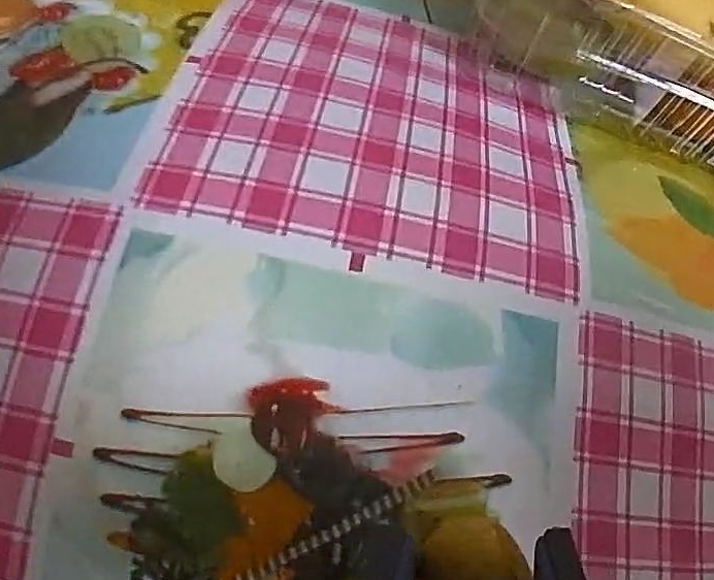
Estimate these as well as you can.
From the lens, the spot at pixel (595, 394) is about 159mm away.
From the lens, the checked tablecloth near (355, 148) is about 184mm away.
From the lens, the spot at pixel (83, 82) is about 180mm away.
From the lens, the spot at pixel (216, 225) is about 161mm away.
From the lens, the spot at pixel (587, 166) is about 206mm away.
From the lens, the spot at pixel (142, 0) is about 208mm away.
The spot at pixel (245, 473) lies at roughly 134mm from the camera.
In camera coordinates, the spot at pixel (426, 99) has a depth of 206mm.
